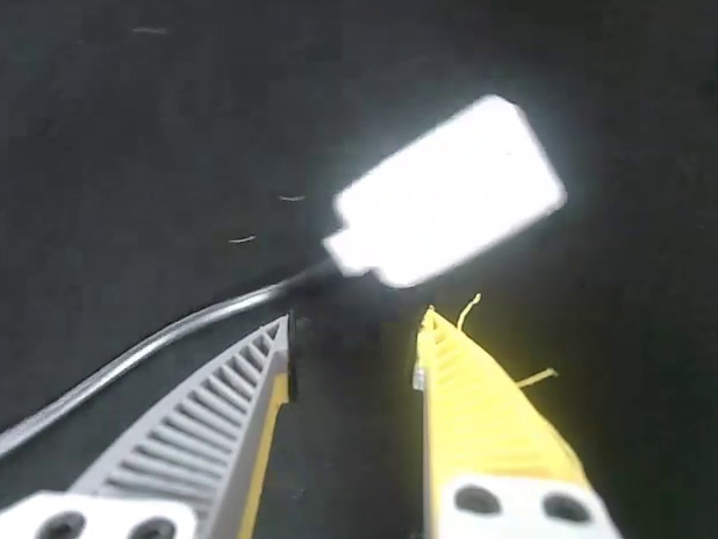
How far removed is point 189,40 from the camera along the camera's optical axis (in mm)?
144

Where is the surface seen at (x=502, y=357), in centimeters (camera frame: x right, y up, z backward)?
(4.1, -2.5, -15.2)

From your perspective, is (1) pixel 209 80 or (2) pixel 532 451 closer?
(2) pixel 532 451

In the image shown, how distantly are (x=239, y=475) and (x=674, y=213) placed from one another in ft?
0.447

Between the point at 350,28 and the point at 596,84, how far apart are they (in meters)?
0.071

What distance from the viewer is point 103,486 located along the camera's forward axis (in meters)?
0.077

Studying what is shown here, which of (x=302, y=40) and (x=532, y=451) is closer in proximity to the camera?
(x=532, y=451)

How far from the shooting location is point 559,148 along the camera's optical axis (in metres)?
0.149

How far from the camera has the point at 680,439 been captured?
0.155 metres

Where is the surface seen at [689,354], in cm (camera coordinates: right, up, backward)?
(9.4, -2.4, -15.4)

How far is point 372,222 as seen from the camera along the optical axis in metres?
0.148

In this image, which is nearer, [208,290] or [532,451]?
[532,451]

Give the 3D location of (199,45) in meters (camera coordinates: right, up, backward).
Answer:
(-0.044, 0.062, -0.144)

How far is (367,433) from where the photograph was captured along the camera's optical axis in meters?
0.151

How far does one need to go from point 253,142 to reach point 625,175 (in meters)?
0.105

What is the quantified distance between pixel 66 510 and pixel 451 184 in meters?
0.116

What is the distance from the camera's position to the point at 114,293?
147mm

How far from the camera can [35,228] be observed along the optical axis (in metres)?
0.145

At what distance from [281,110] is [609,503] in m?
0.145

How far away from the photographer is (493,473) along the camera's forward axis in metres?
0.080
